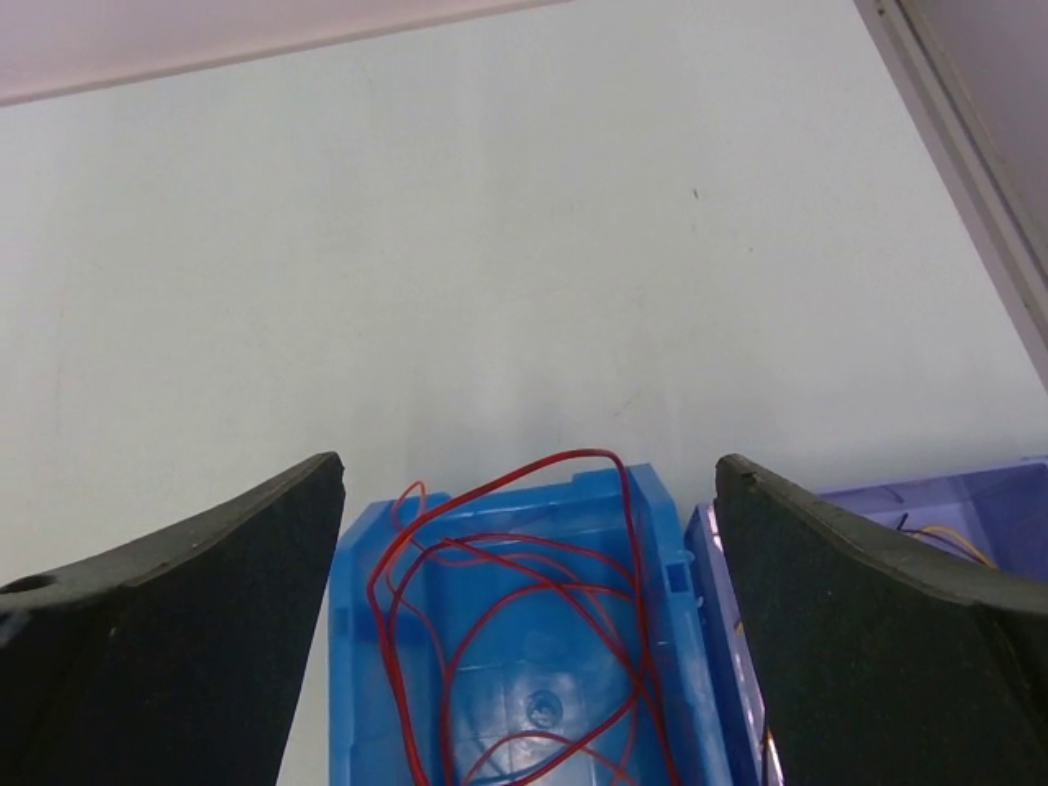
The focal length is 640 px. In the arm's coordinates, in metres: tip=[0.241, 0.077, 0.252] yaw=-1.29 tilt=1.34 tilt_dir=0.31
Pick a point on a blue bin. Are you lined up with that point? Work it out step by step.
Blue bin: pixel (536, 670)
Where the gripper would land, going straight down: (591, 606)
Gap right in the image ≈ -0.032 m
Gap up in the image ≈ -0.032 m
Image right, in the arm's axes = (cos(yaw), sin(yaw)) = (cos(-1.29), sin(-1.29)) = (0.277, -0.961)
Image up, in the arm's axes = (-sin(yaw), cos(yaw)) = (0.961, 0.277)
Move = gap right × image right + gap up × image up = -0.032 × (0.277, -0.961) + (-0.032) × (0.961, 0.277) = (-0.040, 0.022) m
New position = tip + move = (0.241, 0.077) + (-0.040, 0.022) = (0.201, 0.099) m
Length of the move = √((-0.040)² + 0.022²) = 0.046 m
Lined up (within 0.02 m)? 0.046 ≥ 0.02, so no
